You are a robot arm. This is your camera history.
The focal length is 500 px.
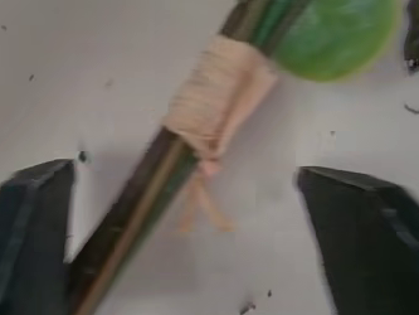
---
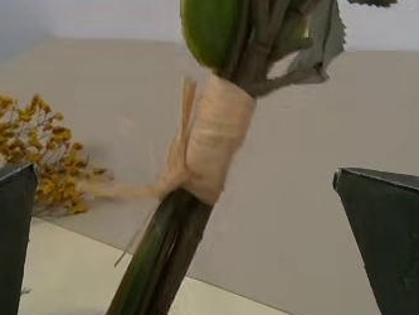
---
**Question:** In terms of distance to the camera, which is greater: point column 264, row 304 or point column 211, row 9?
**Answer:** point column 264, row 304

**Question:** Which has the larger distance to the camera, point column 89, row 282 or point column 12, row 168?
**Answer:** point column 89, row 282

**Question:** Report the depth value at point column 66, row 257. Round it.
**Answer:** ~37 centimetres

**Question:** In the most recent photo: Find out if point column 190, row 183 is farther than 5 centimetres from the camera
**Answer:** yes

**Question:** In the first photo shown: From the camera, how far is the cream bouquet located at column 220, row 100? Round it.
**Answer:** ~10 centimetres

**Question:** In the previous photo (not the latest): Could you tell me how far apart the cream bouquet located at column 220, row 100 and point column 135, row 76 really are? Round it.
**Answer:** ~3 centimetres

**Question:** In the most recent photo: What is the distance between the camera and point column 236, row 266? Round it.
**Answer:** ~33 centimetres

